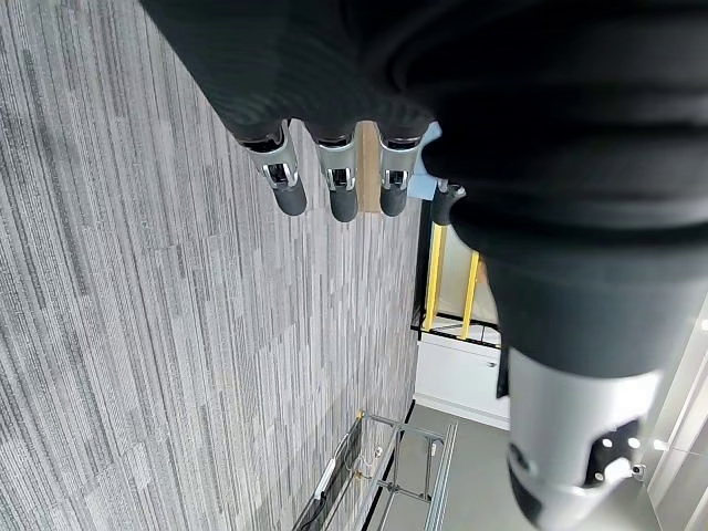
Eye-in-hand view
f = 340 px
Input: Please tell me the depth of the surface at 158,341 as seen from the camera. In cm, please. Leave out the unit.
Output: 65.9
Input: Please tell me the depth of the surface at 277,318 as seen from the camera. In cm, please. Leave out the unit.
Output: 104.8
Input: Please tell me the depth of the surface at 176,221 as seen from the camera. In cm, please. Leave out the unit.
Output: 63.7
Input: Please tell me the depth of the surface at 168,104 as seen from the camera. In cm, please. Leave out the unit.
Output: 57.5
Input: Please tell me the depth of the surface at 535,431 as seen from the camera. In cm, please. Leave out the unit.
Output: 6.9
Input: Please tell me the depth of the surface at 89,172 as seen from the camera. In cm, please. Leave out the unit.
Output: 48.7
